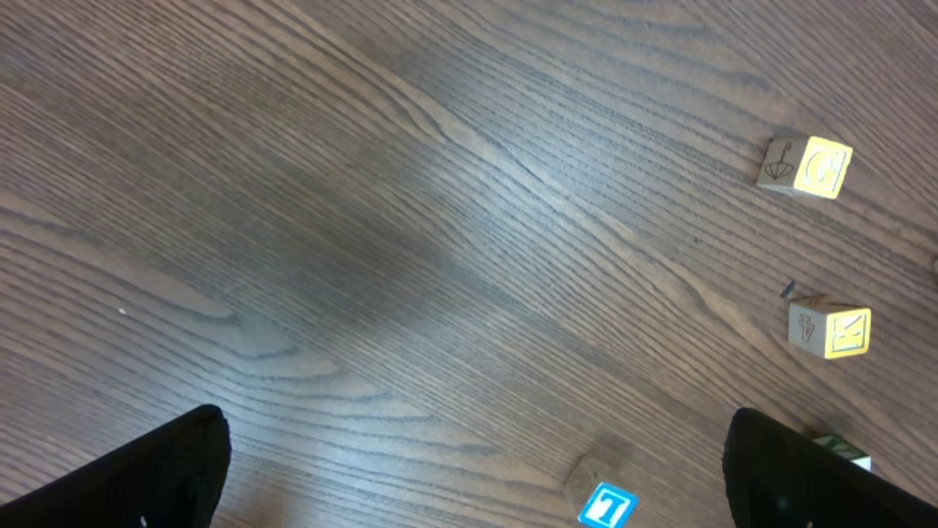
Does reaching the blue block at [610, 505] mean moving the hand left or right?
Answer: right
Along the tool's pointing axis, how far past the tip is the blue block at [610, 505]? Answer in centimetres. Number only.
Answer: 12.9
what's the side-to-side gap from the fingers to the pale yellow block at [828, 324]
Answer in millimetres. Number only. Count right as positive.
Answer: 220
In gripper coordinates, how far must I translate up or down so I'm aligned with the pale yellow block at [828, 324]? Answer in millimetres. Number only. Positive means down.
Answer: 88
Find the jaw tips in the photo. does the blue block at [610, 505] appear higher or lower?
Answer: lower
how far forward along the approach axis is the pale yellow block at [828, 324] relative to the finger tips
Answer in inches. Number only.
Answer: 6.9
